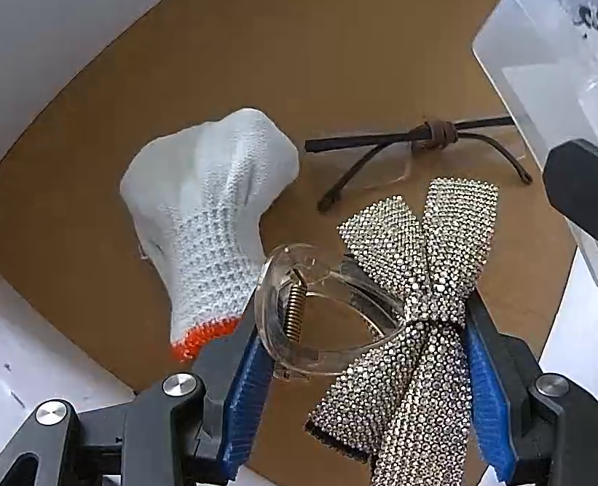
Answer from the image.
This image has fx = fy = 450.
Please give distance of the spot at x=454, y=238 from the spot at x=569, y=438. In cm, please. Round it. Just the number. 6
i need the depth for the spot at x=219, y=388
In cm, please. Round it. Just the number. 8
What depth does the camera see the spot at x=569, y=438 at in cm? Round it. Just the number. 6
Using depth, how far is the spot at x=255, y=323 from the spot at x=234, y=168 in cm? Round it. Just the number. 8
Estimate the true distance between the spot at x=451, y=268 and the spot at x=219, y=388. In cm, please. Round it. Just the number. 6
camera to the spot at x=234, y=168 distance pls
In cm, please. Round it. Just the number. 17
